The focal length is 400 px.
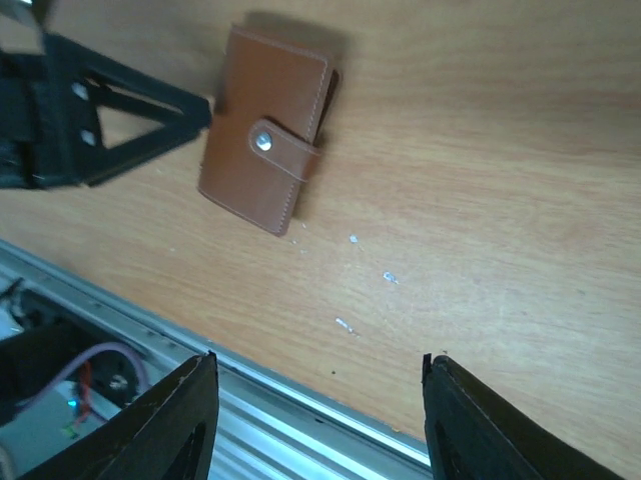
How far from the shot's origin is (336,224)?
0.755ft

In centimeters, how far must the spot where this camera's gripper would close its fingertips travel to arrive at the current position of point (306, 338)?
16.8

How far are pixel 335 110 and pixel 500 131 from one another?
8.5 cm

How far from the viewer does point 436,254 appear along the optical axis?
0.668ft

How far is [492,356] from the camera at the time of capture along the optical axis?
0.657 ft

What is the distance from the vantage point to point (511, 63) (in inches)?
6.63

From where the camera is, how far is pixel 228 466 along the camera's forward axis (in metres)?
0.33

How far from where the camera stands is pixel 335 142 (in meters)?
0.22

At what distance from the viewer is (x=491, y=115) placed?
0.18 m

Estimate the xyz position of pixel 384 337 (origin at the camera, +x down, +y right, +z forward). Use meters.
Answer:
(0.059, 0.039, 0.230)

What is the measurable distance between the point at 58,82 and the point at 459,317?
21.8 centimetres

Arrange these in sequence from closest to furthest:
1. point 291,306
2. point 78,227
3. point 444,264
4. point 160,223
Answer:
point 444,264 → point 291,306 → point 160,223 → point 78,227

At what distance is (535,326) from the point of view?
0.19 metres

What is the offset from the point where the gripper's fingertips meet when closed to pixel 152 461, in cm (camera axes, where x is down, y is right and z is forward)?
(0.3, -2.8, -3.1)

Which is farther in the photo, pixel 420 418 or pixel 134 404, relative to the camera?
pixel 420 418

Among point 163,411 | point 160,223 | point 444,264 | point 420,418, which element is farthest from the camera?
point 160,223

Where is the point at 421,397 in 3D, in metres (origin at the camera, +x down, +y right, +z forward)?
(0.093, 0.060, 0.226)

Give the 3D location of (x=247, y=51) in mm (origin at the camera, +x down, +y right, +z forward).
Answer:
(-101, -38, 213)

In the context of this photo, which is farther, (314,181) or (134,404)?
(314,181)

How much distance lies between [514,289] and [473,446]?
0.448 feet

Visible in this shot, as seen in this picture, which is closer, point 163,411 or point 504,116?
point 163,411

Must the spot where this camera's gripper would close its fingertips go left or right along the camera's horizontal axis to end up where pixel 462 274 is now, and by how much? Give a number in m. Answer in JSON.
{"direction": "right", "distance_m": 0.073}

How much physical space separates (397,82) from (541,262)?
0.11 m

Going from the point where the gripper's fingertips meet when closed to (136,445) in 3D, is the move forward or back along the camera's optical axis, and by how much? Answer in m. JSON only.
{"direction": "back", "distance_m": 0.036}

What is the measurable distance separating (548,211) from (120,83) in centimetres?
20.8

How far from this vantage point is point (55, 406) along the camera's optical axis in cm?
47.3

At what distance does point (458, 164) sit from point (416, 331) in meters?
0.09
